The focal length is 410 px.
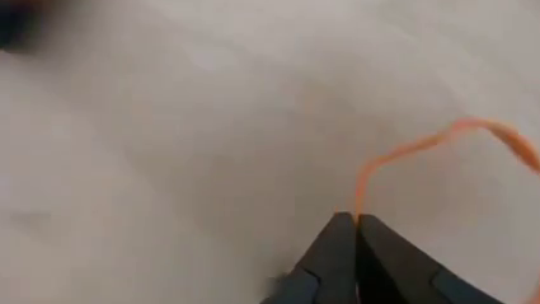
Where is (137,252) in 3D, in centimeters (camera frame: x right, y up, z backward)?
(-4.7, -3.7, -15.5)

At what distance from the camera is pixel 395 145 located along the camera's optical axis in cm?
13.9

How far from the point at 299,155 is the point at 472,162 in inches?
2.39

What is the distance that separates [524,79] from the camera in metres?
0.132

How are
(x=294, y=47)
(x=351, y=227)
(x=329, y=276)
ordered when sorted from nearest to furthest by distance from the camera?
(x=329, y=276) < (x=351, y=227) < (x=294, y=47)

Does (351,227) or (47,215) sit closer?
(351,227)

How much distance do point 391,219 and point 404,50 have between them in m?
0.059

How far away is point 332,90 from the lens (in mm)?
139

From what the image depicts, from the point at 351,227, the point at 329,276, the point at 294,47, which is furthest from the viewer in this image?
the point at 294,47

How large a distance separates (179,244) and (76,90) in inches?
2.51

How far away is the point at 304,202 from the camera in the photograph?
0.146m

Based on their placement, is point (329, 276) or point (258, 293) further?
point (258, 293)

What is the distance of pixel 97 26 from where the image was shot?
0.145 meters

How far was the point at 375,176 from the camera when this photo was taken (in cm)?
14.2

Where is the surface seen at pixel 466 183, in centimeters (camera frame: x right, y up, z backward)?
(7.0, -1.1, -13.8)

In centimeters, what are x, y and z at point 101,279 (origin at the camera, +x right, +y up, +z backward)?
(-6.2, -4.7, -15.8)

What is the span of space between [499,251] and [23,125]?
17.5 centimetres

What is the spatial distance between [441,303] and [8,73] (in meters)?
0.154

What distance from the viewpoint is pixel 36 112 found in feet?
0.497

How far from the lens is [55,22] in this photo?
5.77 inches

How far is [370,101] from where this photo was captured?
138 mm

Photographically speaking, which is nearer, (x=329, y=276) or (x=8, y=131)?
(x=329, y=276)
